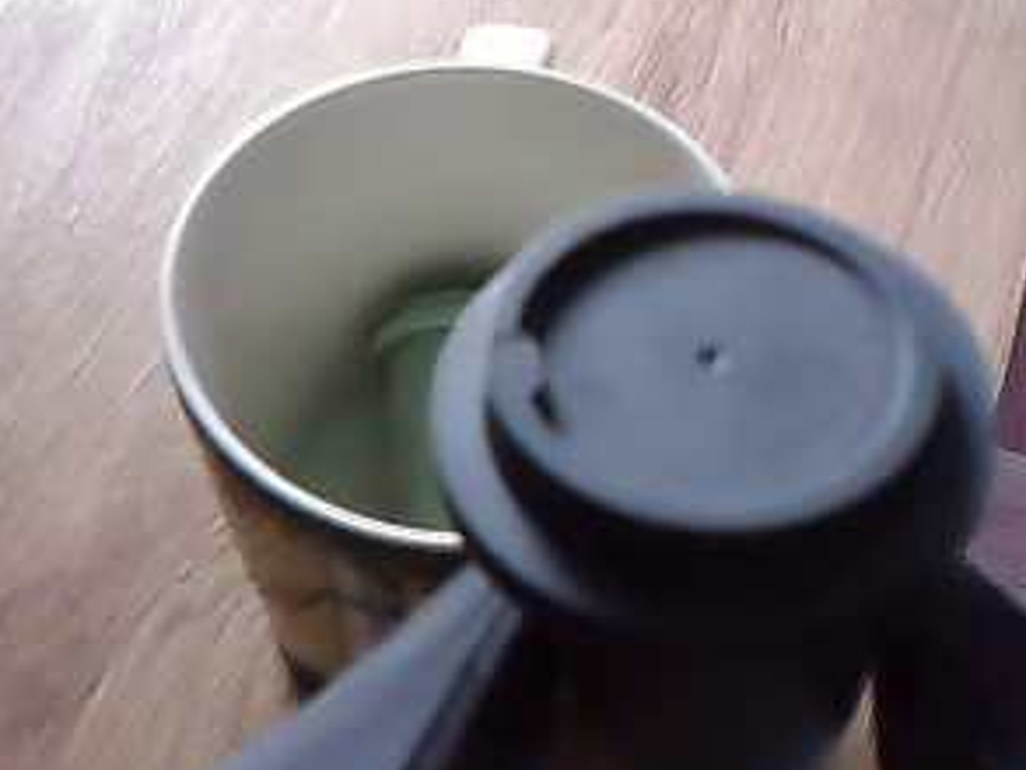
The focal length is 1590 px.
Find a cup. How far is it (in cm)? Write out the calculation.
Position in the image: (390, 187)
Edge pixels: (227, 515), (544, 66)
Span in pixels = sqrt((544 - 227)**2 + (515 - 66)**2) = 550 px
True span ~ 8.0 cm
Depth = focal length * true span / span in pixels = 1590 * 8.0 / 550 = 23.1 cm
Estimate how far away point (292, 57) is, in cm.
35.0
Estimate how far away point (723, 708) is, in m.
0.10
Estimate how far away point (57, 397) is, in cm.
29.0
